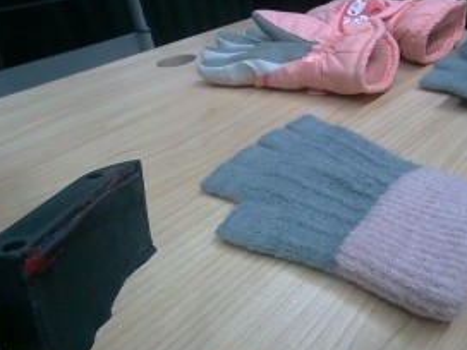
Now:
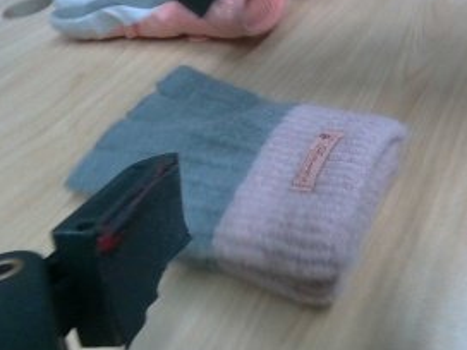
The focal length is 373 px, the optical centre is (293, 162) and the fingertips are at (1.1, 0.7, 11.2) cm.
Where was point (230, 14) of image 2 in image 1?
[353, 72]
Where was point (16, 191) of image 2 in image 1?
[153, 183]
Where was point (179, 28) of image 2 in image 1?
[303, 81]
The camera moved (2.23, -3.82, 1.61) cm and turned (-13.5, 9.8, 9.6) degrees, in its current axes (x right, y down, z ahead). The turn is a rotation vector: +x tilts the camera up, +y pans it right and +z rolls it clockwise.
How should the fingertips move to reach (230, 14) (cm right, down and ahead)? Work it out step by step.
In image 1: (353, 72)
Lens distortion: small
With the camera's turn undone = (353, 72) rotated by (13.5, -9.8, -9.6) degrees = (266, -31)
Shift in y = -31 − 14 = -45 px
Pixels from centre = -31 − 162 = -193 px
Depth = (focal length × move down − pixels from centre × move ahead) / shift = (373 × (-3.82) − (-193) × 1.61) / (-45) = (-1424.86 − (-310.73)) / (-45) = -1114.13 / (-45) = 24.8 cm
Right of the camera = (x − centre x) × depth / focal length = (230 − 293) × 24.8 / 373 = -4.2 cm
Down from the camera = (y − centre y) × depth / focal length = (14 − 162) × 24.8 / 373 = -9.8 cm
From the fingertips = (right, down, depth) − fingertips = (-4.2, -9.8, 24.8) − (1.1, 0.7, 11.2) = (-5.3, -10.5, 13.6) cm
Between the fingers? no
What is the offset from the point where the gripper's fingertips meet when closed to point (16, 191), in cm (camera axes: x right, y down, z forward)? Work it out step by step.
In image 1: (153, 183)
Lens distortion: small
With the camera's turn undone = (153, 183) rotated by (13.5, -9.8, -9.6) degrees = (72, 124)
Shift in y = 124 − 191 = -67 px
Pixels from centre = 124 − 162 = -38 px
Depth = (focal length × move down − pixels from centre × move ahead) / shift = (373 × (-3.82) − (-38) × 1.61) / (-67) = (-1424.86 − (-61.18)) / (-67) = -1363.68 / (-67) = 20.4 cm
Right of the camera ≈ -15.4 cm
Down from the camera ≈ 1.6 cm
From the fingertips = (right, down, depth) − fingertips = (-15.4, 1.6, 20.4) − (1.1, 0.7, 11.2) = (-16.5, 0.9, 9.2) cm
Between the fingers? no
